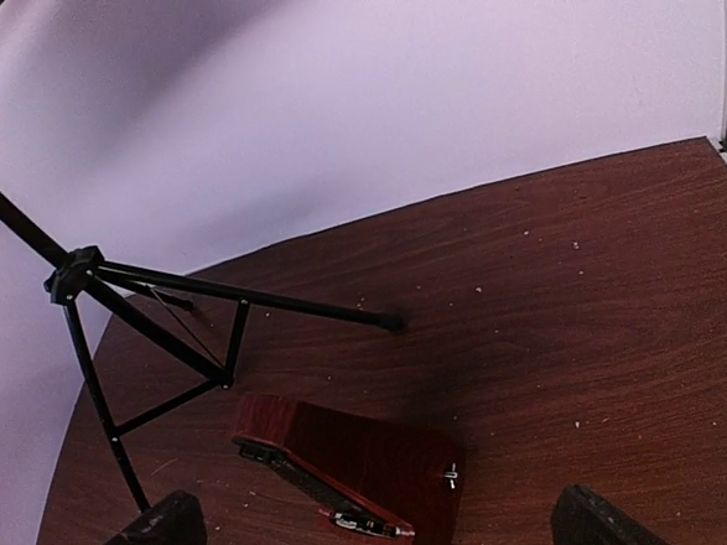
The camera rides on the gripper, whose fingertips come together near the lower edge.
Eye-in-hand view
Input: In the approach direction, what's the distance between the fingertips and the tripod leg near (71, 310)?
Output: 22.2 cm
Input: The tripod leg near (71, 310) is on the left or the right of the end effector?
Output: left
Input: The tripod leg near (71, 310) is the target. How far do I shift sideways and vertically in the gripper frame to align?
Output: left by 27.6 cm, down by 5.2 cm
